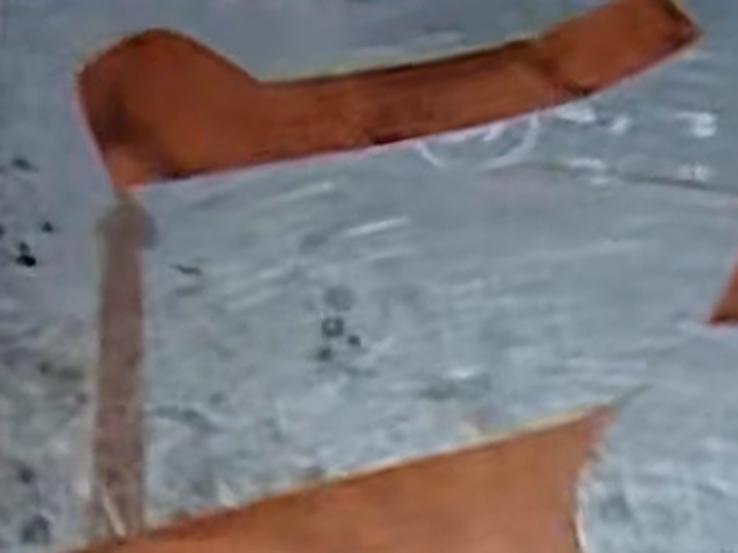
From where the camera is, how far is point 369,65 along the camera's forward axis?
0.564m

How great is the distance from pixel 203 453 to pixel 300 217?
0.314 ft

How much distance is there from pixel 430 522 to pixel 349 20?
201mm

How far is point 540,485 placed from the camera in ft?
1.601

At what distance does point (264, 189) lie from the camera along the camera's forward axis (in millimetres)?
537

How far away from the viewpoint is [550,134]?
0.556 m

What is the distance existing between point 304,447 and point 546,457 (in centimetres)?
8.0

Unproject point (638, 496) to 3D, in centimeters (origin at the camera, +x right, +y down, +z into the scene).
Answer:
(8.8, 7.2, 48.8)

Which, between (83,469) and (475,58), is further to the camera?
(475,58)

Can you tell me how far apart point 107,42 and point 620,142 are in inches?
7.82

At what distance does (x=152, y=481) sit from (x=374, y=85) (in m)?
0.175

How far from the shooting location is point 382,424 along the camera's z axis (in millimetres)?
495

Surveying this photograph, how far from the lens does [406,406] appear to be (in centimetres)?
49.9

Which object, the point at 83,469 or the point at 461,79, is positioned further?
the point at 461,79

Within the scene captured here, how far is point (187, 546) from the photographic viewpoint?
469 millimetres

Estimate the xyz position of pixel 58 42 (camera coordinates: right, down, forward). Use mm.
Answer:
(-119, -90, 560)

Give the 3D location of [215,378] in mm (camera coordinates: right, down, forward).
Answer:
(-52, 34, 498)

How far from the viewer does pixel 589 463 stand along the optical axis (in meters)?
0.492

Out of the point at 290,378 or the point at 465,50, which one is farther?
the point at 465,50

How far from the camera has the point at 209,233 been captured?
52.7cm

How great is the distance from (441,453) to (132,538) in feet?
0.344
